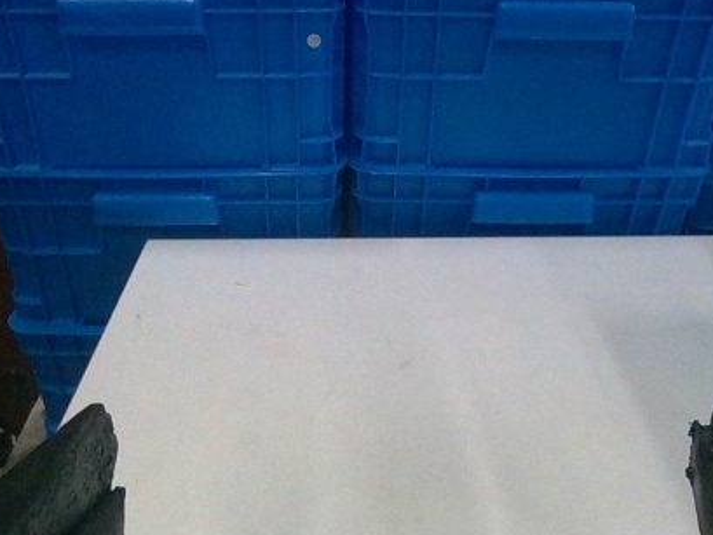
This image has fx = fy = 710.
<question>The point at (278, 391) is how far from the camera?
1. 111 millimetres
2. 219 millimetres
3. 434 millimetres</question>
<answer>3</answer>
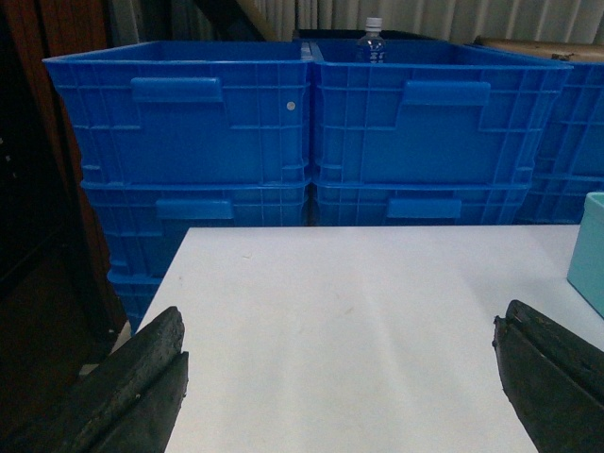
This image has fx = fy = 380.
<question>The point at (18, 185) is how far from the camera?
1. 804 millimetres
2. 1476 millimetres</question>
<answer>1</answer>
